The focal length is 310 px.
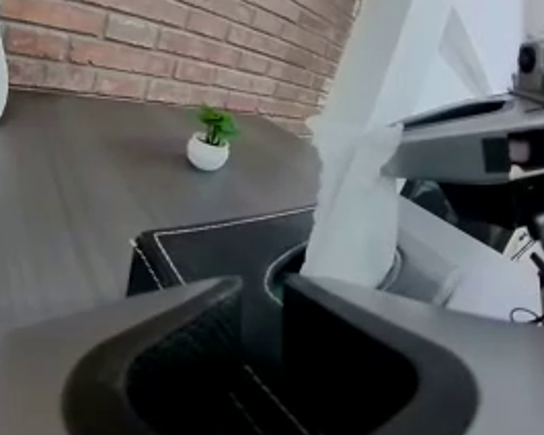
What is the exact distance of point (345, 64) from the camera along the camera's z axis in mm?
1032

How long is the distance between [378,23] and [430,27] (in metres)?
0.278

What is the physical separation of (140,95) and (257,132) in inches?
11.52

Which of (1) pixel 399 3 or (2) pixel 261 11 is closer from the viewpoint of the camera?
(2) pixel 261 11

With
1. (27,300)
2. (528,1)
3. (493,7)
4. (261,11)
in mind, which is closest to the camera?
(27,300)

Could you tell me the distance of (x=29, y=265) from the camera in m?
0.206

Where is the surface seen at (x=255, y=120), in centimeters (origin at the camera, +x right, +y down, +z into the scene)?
(-4.5, -26.9, 82.8)

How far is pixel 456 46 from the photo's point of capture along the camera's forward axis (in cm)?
173.0

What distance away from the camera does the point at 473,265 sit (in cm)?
48.3

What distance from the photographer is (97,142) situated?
0.401m

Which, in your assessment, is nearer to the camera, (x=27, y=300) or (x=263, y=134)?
(x=27, y=300)

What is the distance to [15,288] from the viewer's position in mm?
186

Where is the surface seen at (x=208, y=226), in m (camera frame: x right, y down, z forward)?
(-0.035, 0.006, 0.173)

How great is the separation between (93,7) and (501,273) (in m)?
0.885

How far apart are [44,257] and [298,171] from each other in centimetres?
46.3

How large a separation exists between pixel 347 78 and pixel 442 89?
152.1 centimetres

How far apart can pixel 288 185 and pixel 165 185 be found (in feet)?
0.697

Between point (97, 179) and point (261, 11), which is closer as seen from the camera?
point (97, 179)

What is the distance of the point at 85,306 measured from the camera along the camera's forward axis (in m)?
0.205

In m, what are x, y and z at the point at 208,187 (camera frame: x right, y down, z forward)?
(-0.087, -0.039, 0.419)

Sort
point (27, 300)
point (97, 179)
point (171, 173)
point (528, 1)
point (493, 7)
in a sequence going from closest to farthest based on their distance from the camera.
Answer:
point (27, 300) < point (97, 179) < point (171, 173) < point (493, 7) < point (528, 1)

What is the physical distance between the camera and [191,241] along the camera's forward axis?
6.23 inches

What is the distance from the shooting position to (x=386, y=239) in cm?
19.6
